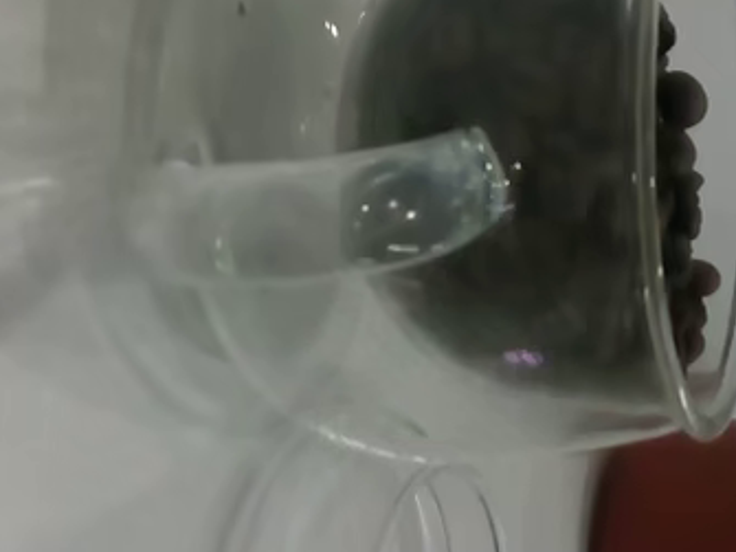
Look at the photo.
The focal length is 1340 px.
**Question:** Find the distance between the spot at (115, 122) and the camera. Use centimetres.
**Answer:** 20

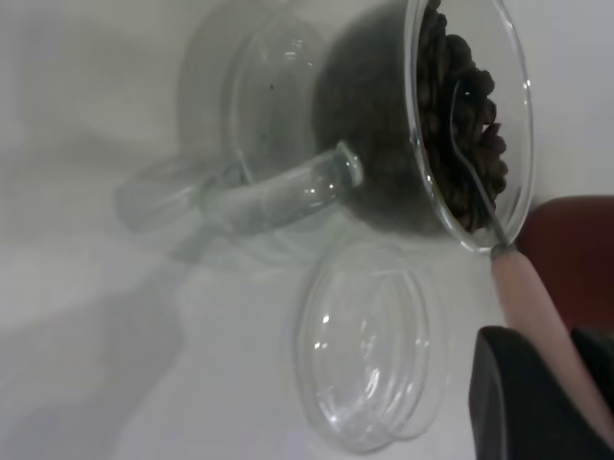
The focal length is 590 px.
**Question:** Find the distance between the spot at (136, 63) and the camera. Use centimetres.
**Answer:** 19

